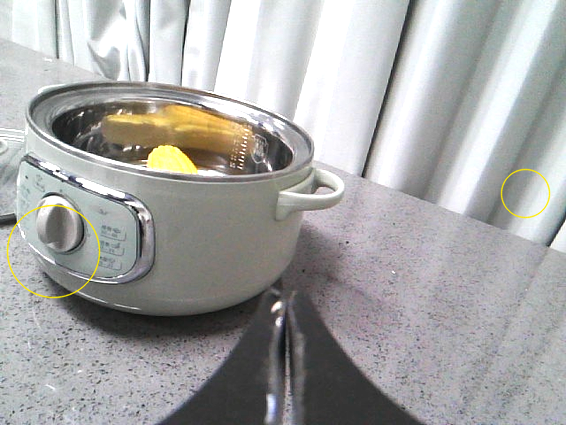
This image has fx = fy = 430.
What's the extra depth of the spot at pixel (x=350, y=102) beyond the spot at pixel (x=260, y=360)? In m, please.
0.623 m
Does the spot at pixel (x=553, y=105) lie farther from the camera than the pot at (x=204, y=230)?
yes
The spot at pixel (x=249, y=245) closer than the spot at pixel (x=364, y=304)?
yes
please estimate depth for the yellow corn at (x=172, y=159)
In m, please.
0.410 m
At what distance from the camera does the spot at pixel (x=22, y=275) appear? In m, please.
0.362 m
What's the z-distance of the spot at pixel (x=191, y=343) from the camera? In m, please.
0.334 m
